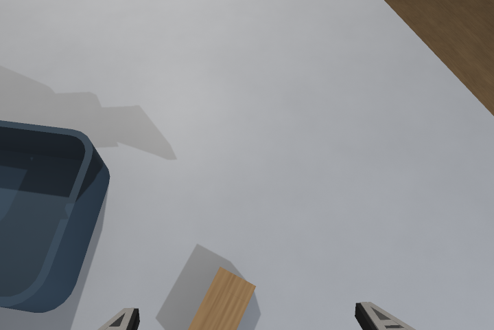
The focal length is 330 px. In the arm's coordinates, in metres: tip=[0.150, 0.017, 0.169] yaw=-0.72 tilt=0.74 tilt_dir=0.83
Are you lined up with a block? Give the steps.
Block: pixel (223, 302)
Where the gripper would land if it went straight down: (237, 321)
Gap right in the image ~ -0.008 m
Gap up in the image ~ 0.011 m
Image right, in the arm's axes = (cos(yaw), sin(yaw)) = (cos(-0.72), sin(-0.72)) = (0.752, -0.659)
Image up, in the arm's axes = (-sin(yaw), cos(yaw)) = (0.659, 0.752)
Move = gap right * image right + gap up * image up = -0.008 * (0.752, -0.659) + 0.011 * (0.659, 0.752) = (0.001, 0.014) m
Target = tip + move = (0.150, 0.017) + (0.001, 0.014) = (0.151, 0.031) m
Length of the move = sqrt(0.001**2 + 0.014**2) = 0.014 m
Lined up (within 0.02 m)? 0.014 < 0.02, so yes
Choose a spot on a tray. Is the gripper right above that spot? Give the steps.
Tray: pixel (7, 210)
Where the gripper would land if it went straight down: (237, 321)
Gap right in the image ~ -0.175 m
Gap up in the image ~ 0.082 m
Image right, in the arm's axes = (cos(yaw), sin(yaw)) = (cos(-0.72), sin(-0.72)) = (0.752, -0.659)
Image up, in the arm's axes = (-sin(yaw), cos(yaw)) = (0.659, 0.752)
Move = gap right * image right + gap up * image up = -0.175 * (0.752, -0.659) + 0.082 * (0.659, 0.752) = (-0.078, 0.177) m
Target = tip + move = (0.150, 0.017) + (-0.078, 0.177) = (0.072, 0.194) m
Length of the move = sqrt((-0.078)**2 + 0.177**2) = 0.193 m
Lined up (within 0.02 m)? 0.193 >= 0.02, so no
